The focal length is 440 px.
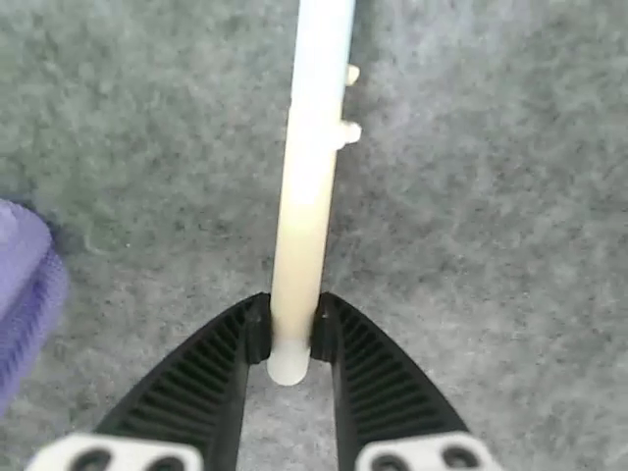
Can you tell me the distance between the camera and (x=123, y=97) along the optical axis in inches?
4.98

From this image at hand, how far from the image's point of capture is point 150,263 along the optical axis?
139 mm

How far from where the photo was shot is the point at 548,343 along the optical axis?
0.473 feet

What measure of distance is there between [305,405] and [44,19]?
0.140 metres

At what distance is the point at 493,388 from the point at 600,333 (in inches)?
1.51

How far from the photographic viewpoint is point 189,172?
132 millimetres

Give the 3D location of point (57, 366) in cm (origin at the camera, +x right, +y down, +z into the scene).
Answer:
(-8.9, 4.3, 14.7)

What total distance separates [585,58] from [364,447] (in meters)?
0.117

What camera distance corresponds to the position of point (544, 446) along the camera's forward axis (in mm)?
154

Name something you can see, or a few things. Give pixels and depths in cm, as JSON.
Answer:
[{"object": "grey mat", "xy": [492, 197], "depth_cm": 13.3}, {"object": "pale pen", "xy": [311, 177], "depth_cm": 10.8}]

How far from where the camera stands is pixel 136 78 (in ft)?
0.411

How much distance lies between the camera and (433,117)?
127mm

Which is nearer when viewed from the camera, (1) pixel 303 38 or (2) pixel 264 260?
(1) pixel 303 38

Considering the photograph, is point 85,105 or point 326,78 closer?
point 326,78

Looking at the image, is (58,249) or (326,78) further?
(58,249)

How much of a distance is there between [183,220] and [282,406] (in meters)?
0.071

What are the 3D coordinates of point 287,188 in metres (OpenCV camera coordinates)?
(-0.009, -0.012, 0.111)

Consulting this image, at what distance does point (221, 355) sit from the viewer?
3.98 inches
